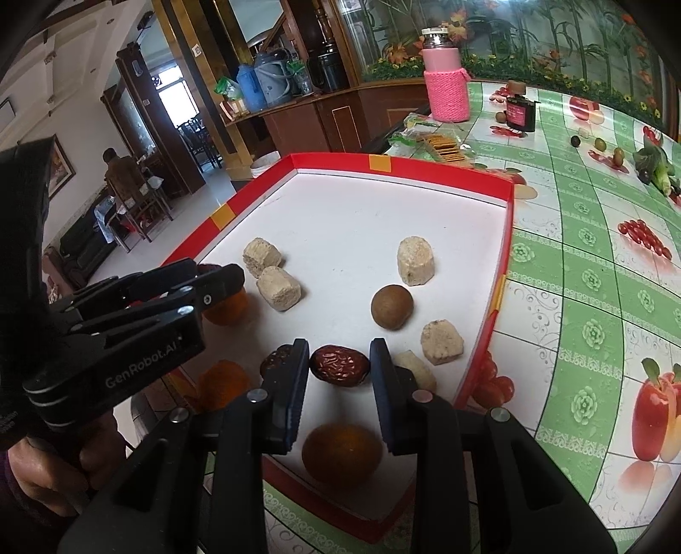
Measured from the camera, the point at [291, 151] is 148 cm away.
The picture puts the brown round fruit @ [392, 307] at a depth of 14 cm.
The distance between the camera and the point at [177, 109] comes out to 302 cm.
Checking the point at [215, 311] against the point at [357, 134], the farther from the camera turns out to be the point at [357, 134].
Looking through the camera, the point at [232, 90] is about 130 cm away.
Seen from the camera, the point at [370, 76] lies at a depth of 107 cm.
